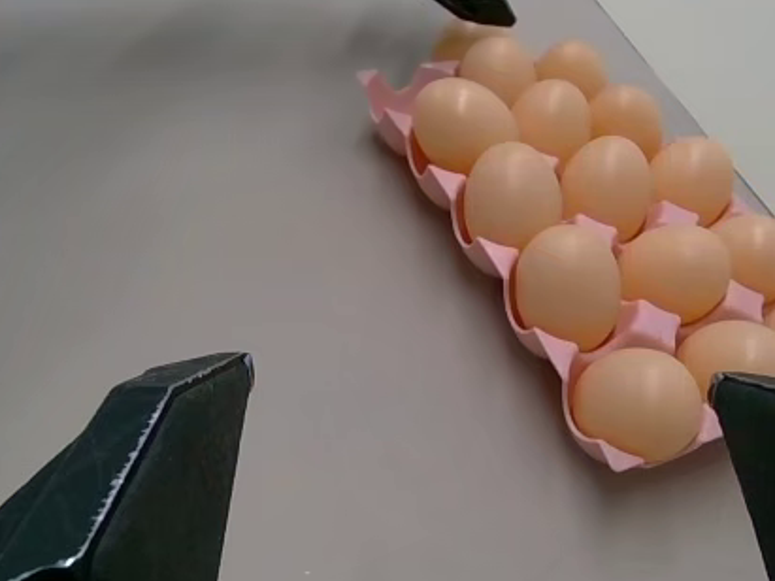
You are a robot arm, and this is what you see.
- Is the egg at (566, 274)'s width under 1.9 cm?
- no
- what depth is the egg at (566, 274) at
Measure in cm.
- about 26.6 cm
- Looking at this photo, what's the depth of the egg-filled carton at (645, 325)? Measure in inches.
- about 10.7 in
